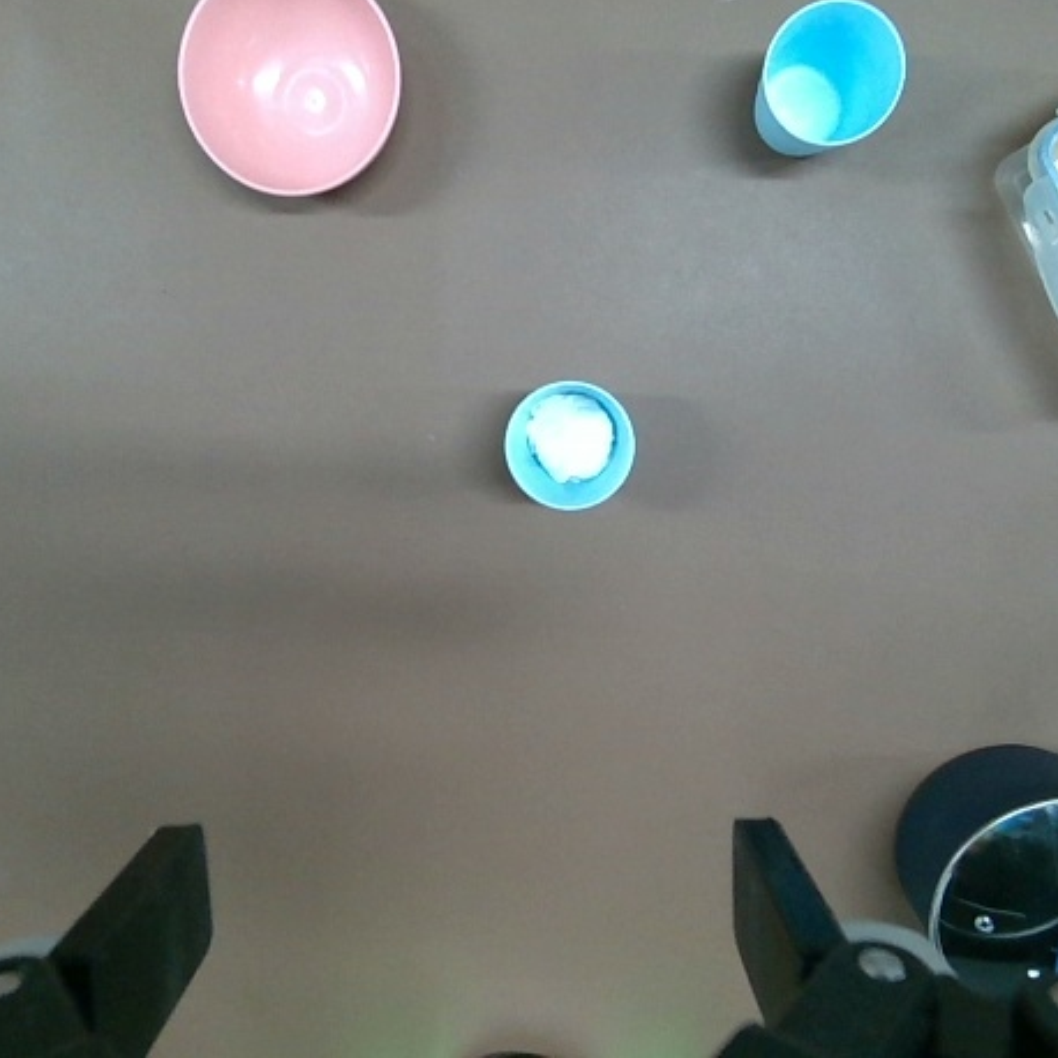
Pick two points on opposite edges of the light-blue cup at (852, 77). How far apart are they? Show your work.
True size ≈ 8.5 cm
Opposite edges: (761, 77), (904, 77)
Size in the image = 904 - 761 = 143 px
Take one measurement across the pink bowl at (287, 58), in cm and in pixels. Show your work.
True size ≈ 13.4 cm
Opposite edges: (179, 75), (400, 75)
Size in the image = 400 - 179 = 221 px
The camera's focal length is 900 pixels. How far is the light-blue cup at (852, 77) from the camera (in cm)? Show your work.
Distance = focal length × true size / size in the image = 900 × 8.5 / 143 = 53.5 cm
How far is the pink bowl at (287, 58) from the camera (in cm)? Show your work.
Distance = focal length × true size / size in the image = 900 × 13.4 / 221 = 54.6 cm
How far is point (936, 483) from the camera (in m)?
0.60
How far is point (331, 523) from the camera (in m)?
0.63
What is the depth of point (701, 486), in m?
0.61
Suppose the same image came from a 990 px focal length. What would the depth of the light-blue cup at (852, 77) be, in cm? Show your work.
Distance = focal length × true size / size in the image = 990 × 8.5 / 143 = 58.8 cm
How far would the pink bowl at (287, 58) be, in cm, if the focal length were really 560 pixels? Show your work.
Distance = focal length × true size / size in the image = 560 × 13.4 / 221 = 34.0 cm
